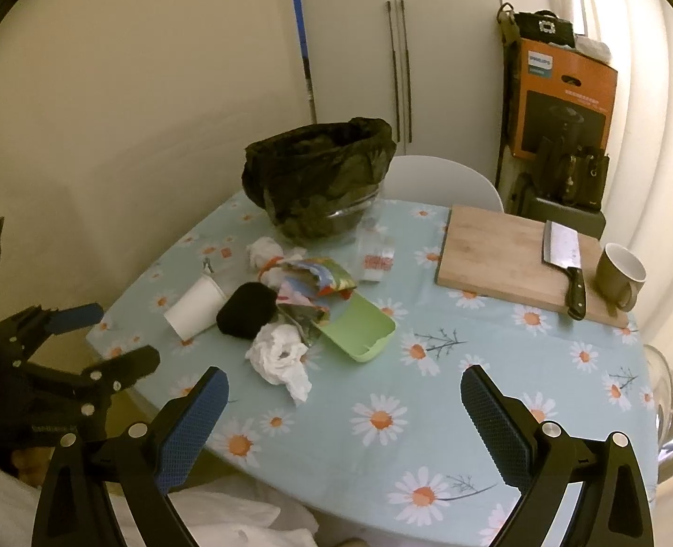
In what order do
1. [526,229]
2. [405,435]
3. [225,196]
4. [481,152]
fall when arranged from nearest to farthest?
1. [405,435]
2. [526,229]
3. [225,196]
4. [481,152]

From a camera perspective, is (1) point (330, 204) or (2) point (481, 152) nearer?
(1) point (330, 204)

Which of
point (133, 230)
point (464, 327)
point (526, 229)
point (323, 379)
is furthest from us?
point (133, 230)

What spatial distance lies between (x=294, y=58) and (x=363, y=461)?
1.51 meters

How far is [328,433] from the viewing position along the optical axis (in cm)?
27.2

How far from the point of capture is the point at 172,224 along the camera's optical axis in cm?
64.1

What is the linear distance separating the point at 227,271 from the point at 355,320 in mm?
281

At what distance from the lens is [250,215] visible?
0.67 m

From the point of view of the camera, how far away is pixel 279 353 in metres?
0.32

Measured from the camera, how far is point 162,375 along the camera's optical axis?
342 mm

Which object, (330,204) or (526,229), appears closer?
(330,204)

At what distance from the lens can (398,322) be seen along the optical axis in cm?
37.6

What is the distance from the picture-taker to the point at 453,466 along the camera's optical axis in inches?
8.79

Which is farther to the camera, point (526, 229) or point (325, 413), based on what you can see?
point (526, 229)

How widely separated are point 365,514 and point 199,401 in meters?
0.23

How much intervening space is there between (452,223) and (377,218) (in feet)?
0.48

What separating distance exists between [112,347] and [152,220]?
0.33 metres

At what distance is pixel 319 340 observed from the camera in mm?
368

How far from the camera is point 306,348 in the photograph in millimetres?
340

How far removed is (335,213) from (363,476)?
371 millimetres

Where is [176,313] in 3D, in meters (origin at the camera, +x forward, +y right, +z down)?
(0.365, -0.228, 0.054)

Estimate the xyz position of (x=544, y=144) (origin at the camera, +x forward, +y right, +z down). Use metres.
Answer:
(0.771, 0.749, -0.480)

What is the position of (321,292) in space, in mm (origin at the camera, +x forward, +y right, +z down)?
(361, -18, 23)
